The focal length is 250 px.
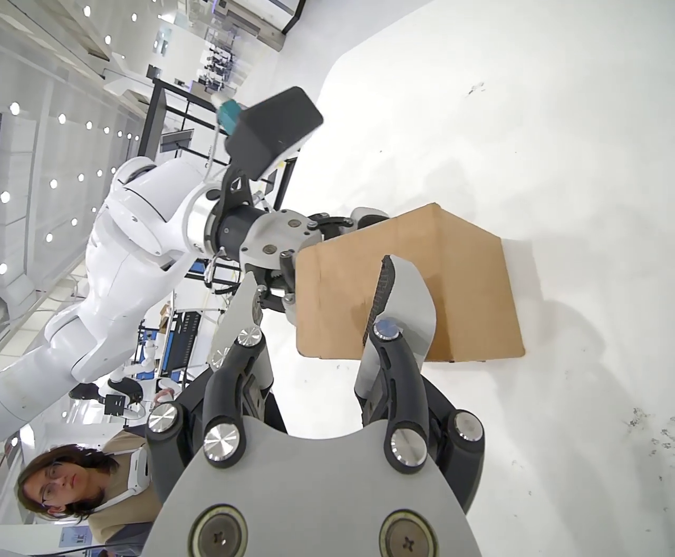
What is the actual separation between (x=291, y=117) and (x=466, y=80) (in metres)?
0.186

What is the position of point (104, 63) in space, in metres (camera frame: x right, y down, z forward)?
(-3.457, -3.442, 3.842)

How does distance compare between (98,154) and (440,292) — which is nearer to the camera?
(440,292)

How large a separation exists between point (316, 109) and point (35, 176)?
570.7 centimetres

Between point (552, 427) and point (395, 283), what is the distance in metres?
0.137

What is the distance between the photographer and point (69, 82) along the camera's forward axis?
3.655 m

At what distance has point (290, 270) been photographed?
0.645ft

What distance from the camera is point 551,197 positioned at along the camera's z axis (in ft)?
0.488

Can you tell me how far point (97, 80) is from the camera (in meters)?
3.926

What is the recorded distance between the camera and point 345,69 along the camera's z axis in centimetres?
43.8

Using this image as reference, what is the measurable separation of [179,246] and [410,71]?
33.0 centimetres

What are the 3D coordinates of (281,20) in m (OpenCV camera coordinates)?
(-0.469, -3.400, 3.195)

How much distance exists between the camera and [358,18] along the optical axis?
1.774m

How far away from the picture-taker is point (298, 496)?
0.168ft

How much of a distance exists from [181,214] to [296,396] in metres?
0.298

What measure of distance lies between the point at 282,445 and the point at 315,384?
309 mm

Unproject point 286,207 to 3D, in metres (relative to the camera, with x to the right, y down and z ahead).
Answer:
(-0.074, -0.147, 0.574)

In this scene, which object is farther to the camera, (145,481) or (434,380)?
(145,481)

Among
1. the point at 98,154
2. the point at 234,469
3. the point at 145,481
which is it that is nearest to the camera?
the point at 234,469

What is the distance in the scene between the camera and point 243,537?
46mm

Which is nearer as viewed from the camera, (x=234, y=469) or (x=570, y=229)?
(x=234, y=469)

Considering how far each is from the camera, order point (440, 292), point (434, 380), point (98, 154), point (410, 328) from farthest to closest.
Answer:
point (98, 154)
point (434, 380)
point (440, 292)
point (410, 328)

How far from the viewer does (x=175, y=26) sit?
3525 millimetres
